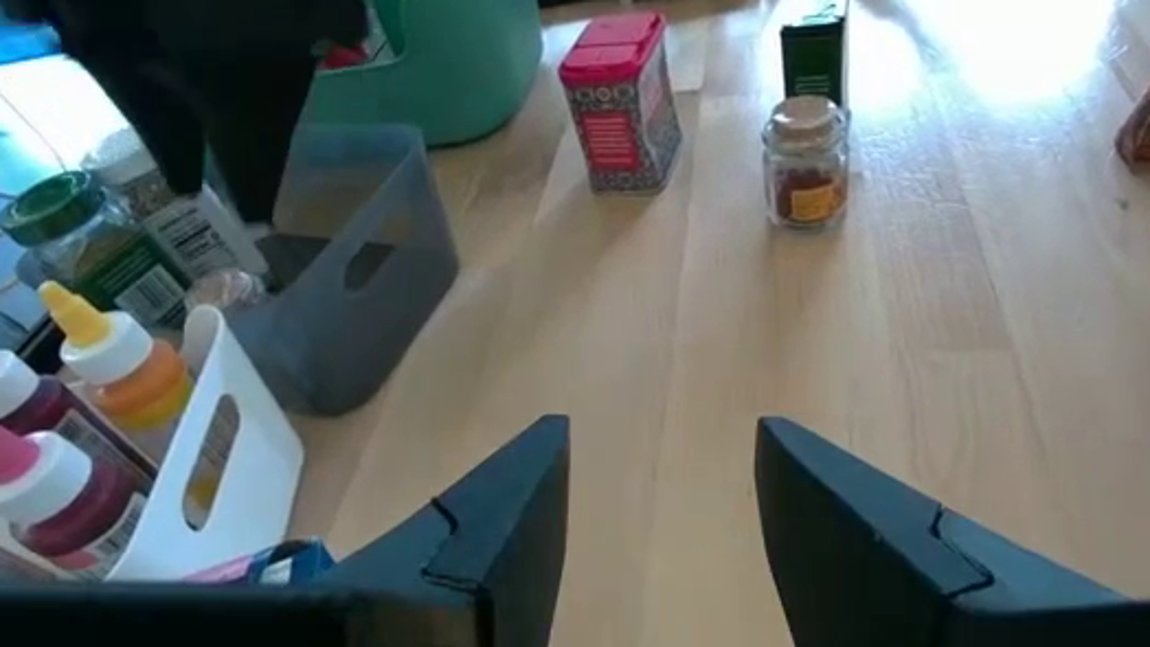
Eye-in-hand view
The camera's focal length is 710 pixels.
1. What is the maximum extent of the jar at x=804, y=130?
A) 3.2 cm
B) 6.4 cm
B) 6.4 cm
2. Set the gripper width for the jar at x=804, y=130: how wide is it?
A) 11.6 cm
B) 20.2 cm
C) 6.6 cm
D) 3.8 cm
D) 3.8 cm
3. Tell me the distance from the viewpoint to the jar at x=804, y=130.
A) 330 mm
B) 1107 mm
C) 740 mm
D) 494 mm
A) 330 mm
